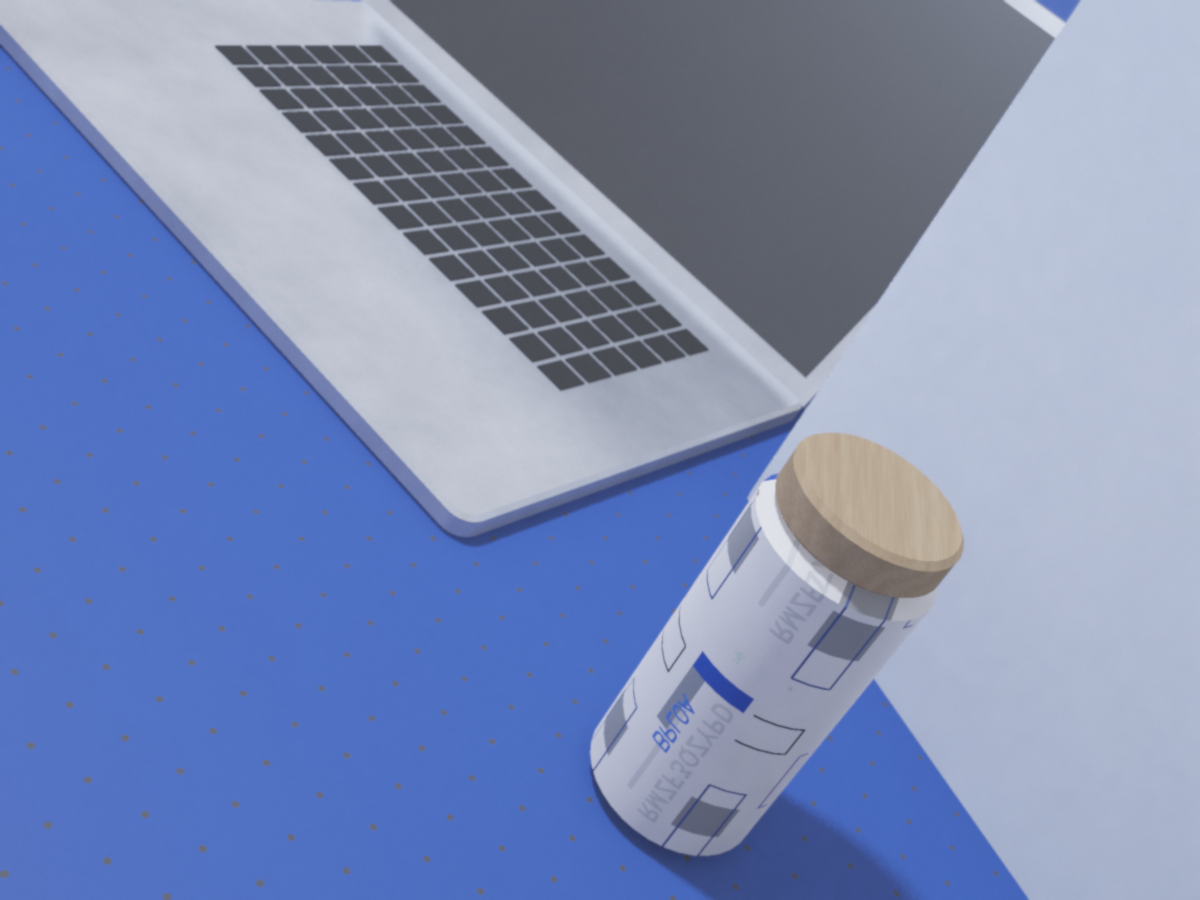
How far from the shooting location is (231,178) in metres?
0.654

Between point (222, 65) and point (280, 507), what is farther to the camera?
point (222, 65)

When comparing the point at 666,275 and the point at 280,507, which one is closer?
the point at 280,507

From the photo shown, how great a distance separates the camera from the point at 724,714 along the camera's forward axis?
0.447 m

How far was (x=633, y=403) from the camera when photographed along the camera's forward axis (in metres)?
0.659

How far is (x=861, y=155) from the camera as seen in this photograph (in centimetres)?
74.2

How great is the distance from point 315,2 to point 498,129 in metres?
0.128

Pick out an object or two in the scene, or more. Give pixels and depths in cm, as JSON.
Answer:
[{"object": "laptop", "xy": [542, 202], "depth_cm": 76.3}]

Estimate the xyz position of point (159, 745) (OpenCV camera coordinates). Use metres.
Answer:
(-0.127, 0.085, 0.432)

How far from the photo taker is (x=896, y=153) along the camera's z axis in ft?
2.414

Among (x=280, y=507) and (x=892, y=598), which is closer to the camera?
(x=892, y=598)

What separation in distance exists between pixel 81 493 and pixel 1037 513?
33.4cm

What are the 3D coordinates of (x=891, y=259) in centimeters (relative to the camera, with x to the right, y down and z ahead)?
(14.1, -9.2, 72.6)

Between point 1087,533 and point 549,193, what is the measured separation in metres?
0.358

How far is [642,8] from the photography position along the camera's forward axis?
0.797 meters

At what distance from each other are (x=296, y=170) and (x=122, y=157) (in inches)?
3.18

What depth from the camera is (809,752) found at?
46.3cm

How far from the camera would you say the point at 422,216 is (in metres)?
0.699
